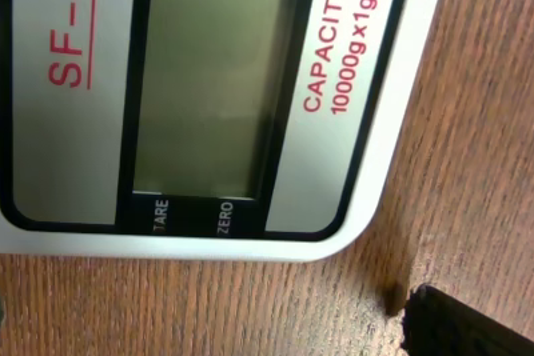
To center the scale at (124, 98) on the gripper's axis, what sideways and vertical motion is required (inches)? left: 0.4 / up: 2.0
